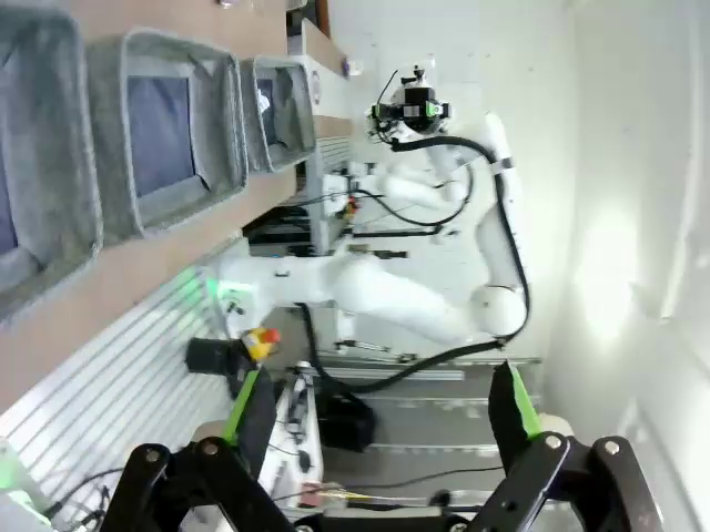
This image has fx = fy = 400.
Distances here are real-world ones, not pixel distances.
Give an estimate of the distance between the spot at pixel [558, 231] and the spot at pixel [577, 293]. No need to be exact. 0.6 metres.
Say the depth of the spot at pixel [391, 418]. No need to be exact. 3.7 metres.
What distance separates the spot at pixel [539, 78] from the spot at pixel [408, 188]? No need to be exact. 2.1 metres.
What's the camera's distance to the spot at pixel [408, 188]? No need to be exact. 2.0 metres.
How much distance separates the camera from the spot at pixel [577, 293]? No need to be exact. 3.2 metres.
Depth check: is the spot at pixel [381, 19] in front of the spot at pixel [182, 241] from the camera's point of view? No.
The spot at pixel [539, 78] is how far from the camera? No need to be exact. 3.0 metres.
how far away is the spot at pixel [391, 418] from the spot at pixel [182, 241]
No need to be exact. 3.5 metres.
